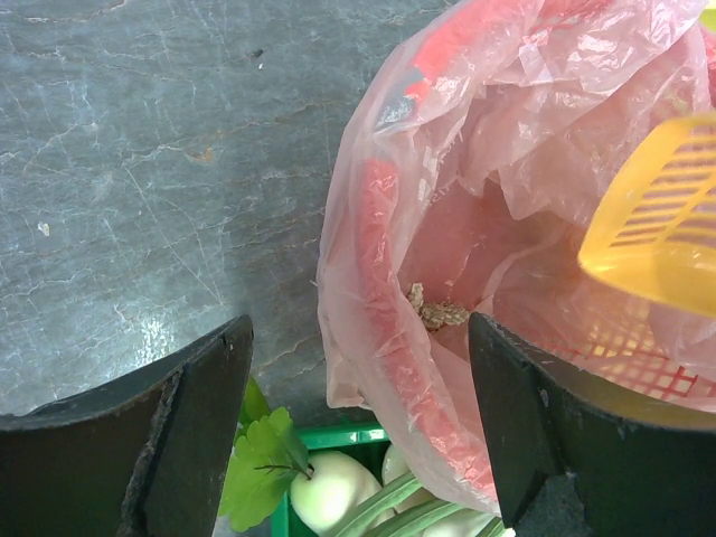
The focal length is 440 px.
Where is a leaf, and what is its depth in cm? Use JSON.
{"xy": [254, 489], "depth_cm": 25.4}
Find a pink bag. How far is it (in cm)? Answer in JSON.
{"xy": [488, 139], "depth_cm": 25.2}
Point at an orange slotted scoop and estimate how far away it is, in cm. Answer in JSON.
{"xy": [624, 245], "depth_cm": 19.6}
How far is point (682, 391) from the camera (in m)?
0.233
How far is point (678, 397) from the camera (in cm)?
23.1
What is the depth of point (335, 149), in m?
0.387
